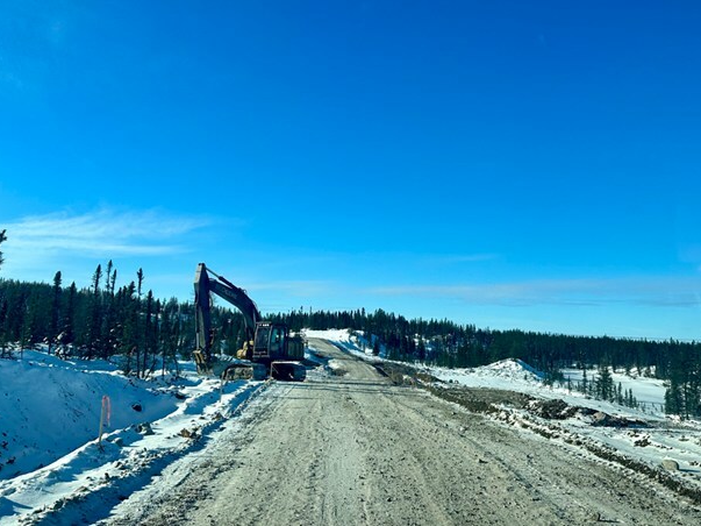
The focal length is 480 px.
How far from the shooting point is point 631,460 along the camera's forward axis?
13795 mm

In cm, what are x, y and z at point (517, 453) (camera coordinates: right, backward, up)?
(506, -1465, -577)

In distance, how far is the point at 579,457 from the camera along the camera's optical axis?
14.3 metres

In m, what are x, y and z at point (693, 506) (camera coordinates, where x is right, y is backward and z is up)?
(6.90, -9.77, -4.91)

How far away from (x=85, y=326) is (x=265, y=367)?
52310mm

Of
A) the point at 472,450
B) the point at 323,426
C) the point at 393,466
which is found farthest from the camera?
the point at 323,426

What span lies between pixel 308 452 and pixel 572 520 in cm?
729

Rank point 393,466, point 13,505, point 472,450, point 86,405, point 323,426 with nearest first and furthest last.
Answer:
point 13,505, point 393,466, point 472,450, point 323,426, point 86,405

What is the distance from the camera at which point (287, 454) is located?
1336 cm

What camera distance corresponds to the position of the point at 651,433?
791 inches

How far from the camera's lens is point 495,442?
16322 mm

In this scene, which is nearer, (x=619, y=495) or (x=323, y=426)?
(x=619, y=495)

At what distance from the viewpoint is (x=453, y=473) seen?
11.8 m

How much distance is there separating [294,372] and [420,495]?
33183 millimetres

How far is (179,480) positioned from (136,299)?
61.4 m

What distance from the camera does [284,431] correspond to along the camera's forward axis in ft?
56.9

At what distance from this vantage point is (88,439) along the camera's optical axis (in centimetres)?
2084

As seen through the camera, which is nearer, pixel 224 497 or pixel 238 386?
pixel 224 497

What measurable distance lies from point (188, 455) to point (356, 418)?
9.71 metres

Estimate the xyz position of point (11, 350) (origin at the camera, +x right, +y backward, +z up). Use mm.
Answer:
(-43794, -62020, -11387)

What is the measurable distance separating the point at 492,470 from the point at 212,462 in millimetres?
7077

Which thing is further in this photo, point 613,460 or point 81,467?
point 613,460

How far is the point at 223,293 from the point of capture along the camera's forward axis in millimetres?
41553
